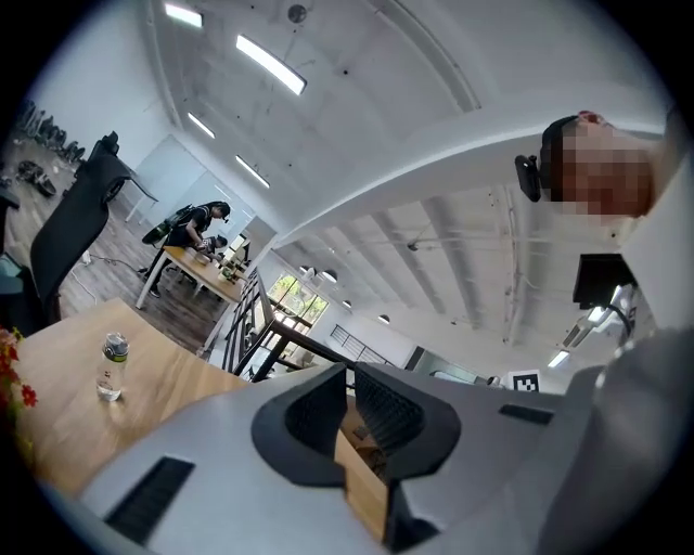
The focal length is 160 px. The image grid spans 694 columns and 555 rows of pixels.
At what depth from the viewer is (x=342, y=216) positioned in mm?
1696

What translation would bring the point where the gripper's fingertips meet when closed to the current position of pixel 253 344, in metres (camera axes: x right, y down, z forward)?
(-0.644, 0.364, 0.840)

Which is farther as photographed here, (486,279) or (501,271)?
(486,279)

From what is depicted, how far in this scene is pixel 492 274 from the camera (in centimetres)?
271.3

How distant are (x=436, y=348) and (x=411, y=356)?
39.89 inches

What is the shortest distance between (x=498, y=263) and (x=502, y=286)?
0.695 meters

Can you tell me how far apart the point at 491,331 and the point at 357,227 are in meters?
5.398

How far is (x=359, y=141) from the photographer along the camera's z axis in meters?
2.238

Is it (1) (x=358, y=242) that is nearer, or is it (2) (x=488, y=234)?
(2) (x=488, y=234)

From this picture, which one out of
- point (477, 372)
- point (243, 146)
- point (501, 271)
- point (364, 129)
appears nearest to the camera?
point (364, 129)

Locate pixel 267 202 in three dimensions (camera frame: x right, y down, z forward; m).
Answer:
(-2.770, -2.657, 4.856)

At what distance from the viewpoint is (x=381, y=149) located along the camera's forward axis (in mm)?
2156

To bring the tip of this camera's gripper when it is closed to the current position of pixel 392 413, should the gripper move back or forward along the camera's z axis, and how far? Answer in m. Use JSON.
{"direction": "back", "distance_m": 0.041}

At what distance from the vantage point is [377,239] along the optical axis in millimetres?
4353

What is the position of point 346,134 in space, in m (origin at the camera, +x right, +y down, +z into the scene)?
(-0.057, -2.482, 2.232)

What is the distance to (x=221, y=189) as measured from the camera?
366.5 centimetres

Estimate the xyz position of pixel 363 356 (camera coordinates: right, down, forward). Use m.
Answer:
(0.594, 3.202, 6.596)

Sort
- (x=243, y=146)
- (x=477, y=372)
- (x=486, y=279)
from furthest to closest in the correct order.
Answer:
(x=477, y=372) → (x=243, y=146) → (x=486, y=279)

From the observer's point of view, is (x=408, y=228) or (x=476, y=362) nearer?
(x=408, y=228)

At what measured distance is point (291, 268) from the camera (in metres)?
6.952

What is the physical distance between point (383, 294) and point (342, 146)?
5542mm

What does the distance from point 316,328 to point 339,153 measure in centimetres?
706.5

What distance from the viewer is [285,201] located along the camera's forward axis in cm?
495.5

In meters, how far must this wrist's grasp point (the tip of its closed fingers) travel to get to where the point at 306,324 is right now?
8.053

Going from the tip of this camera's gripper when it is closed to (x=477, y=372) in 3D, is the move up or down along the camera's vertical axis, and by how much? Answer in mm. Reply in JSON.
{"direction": "down", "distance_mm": 2887}

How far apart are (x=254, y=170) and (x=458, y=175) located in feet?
15.083

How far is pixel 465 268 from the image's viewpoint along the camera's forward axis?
317.1cm
